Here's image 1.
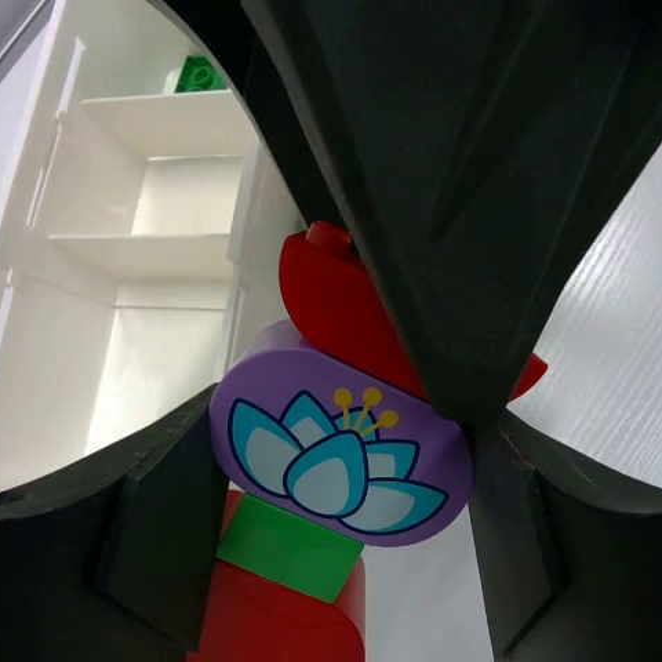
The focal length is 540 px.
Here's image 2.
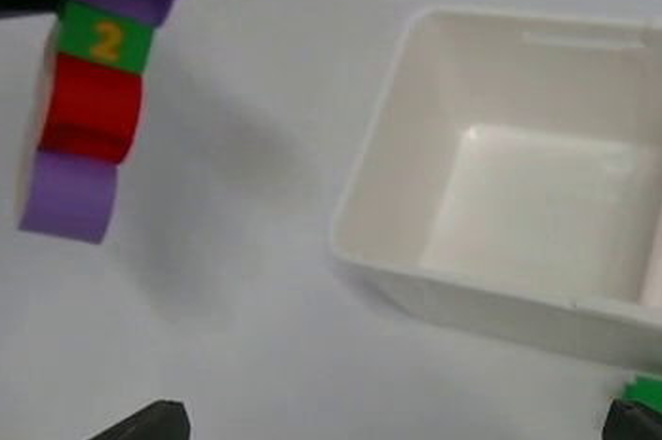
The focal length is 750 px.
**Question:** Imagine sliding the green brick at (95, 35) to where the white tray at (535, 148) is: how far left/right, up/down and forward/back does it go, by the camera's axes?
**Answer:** right by 19 centimetres / down by 1 centimetre / forward by 16 centimetres

